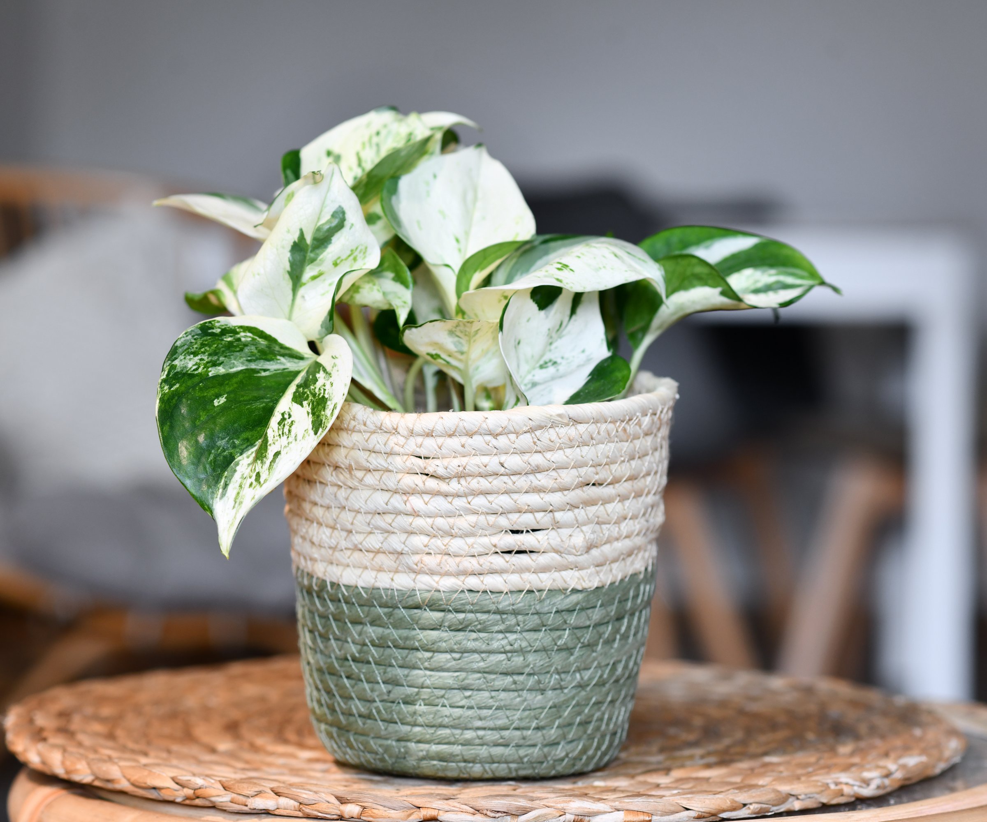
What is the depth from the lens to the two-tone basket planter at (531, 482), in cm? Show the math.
Edges: (451, 111), (451, 777)
Physical span across the view ≈ 25.3 cm
Span in pixels = 777 − 111 = 666 px
Focal length ≈ 3240 px
Depth = focal length × physical span ÷ span in pixels = 3240 × 25.3 ÷ 666 = 123.1 cm
